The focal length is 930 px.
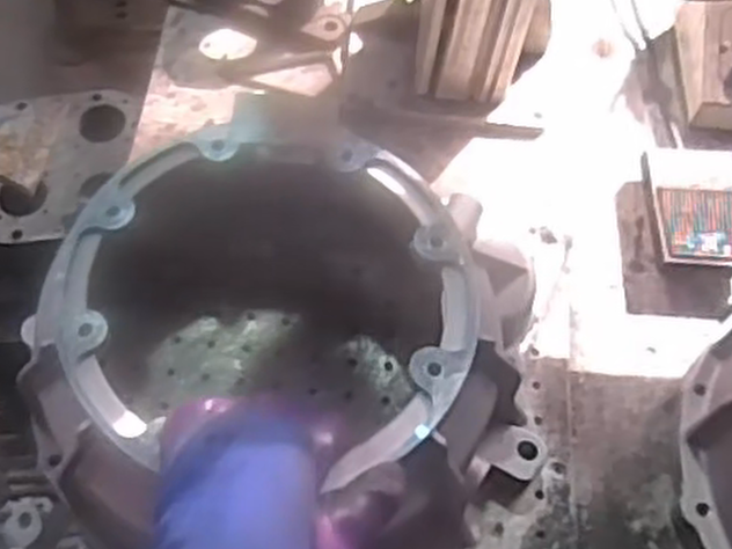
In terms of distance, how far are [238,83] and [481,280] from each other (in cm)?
32.3

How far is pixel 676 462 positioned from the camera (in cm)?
65.0

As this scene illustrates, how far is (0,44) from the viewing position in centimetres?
194.3

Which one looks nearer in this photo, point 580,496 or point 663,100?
point 580,496

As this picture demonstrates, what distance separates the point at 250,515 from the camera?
17.32 inches

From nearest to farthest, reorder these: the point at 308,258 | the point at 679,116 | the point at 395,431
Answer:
the point at 395,431, the point at 308,258, the point at 679,116

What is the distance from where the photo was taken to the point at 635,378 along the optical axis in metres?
0.684

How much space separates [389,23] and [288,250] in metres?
0.244

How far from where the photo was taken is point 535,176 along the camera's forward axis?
2.490ft

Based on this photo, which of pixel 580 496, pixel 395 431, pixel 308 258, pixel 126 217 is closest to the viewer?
pixel 395 431

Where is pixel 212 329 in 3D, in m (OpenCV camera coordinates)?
(-0.112, 0.040, 0.672)

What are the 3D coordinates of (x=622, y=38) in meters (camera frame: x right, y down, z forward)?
(0.224, -0.211, 0.852)

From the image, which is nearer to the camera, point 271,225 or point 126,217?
point 126,217

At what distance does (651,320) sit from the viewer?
0.719m

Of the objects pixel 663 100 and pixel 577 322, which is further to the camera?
pixel 663 100

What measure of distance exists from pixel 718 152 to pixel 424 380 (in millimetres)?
387

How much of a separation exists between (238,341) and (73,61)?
53.72 inches

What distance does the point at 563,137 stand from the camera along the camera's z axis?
0.784m

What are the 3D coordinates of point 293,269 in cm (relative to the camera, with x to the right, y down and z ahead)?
(-5.5, -0.4, 69.8)

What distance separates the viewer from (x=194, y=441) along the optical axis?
18.36 inches

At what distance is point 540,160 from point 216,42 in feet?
0.981

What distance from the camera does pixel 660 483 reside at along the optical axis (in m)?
0.643

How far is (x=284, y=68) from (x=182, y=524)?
0.462m
